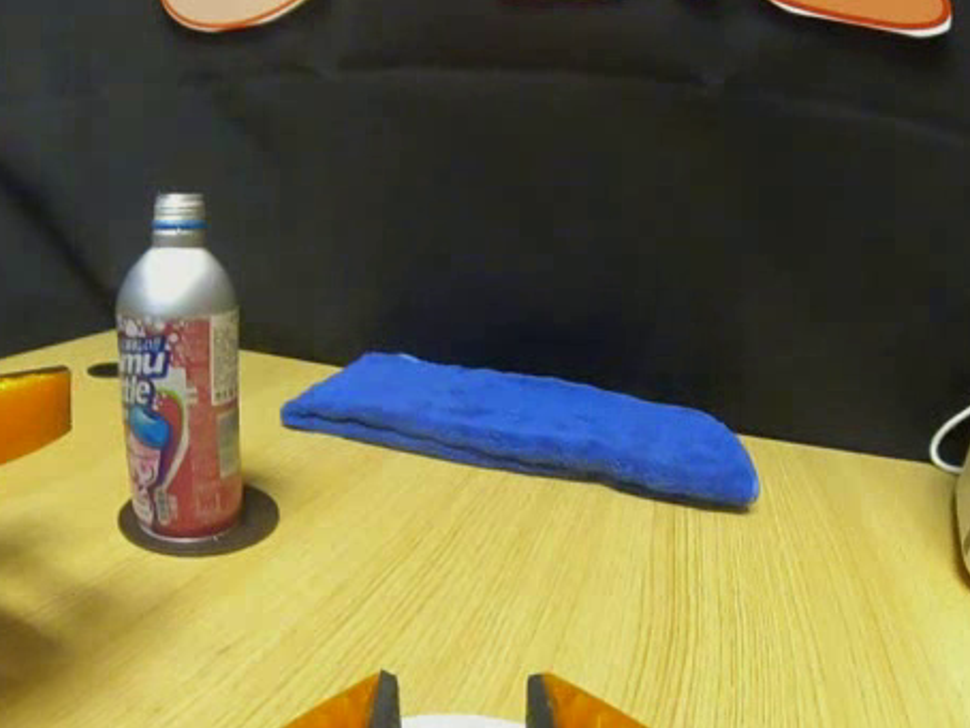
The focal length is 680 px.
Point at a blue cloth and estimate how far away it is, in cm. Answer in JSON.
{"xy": [530, 423], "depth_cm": 52.8}
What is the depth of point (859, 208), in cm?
45.6
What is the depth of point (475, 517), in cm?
42.3
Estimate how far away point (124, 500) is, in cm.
40.1
